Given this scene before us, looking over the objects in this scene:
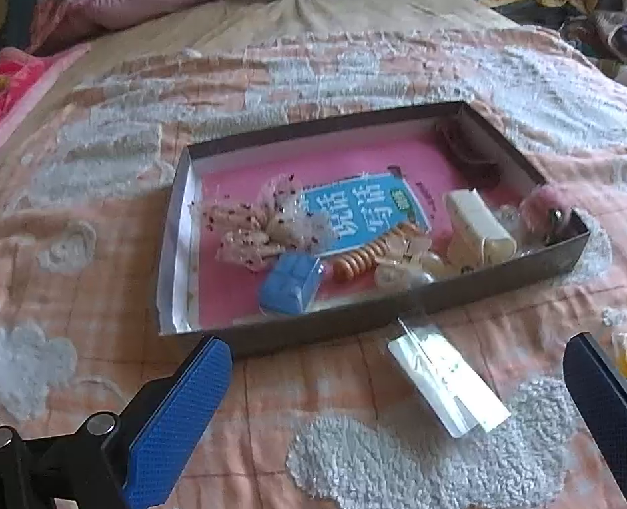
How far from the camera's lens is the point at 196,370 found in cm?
9.9

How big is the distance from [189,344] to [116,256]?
0.146 meters

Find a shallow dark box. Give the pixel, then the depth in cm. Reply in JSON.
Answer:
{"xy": [528, 272], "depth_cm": 25.5}

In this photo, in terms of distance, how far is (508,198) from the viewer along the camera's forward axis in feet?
1.089

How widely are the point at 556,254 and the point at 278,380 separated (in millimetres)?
204

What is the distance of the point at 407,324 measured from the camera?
0.241 m

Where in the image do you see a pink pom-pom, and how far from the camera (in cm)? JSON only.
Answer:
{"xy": [541, 206], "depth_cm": 26.1}

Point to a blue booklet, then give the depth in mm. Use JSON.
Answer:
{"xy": [369, 212], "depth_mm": 335}

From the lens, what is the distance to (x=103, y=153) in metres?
0.469

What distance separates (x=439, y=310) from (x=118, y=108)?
1.822 feet

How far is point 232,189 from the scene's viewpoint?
1.262 feet

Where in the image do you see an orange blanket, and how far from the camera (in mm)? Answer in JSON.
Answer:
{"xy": [396, 469], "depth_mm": 203}

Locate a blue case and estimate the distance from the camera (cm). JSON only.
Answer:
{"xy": [288, 286], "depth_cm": 26.4}

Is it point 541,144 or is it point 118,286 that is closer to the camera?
point 118,286

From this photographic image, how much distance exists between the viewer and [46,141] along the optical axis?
1.759ft

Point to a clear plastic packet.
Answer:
(448, 382)

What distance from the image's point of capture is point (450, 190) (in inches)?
13.71

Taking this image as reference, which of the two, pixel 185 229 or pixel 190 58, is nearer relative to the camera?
pixel 185 229

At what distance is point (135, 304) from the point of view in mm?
298

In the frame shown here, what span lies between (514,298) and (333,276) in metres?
0.130

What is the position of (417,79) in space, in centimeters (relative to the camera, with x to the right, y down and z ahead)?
(14.1, -24.9, 53.2)

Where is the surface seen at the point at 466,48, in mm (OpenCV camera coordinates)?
(257, -363, 618)

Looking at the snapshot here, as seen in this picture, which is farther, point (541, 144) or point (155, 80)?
point (155, 80)
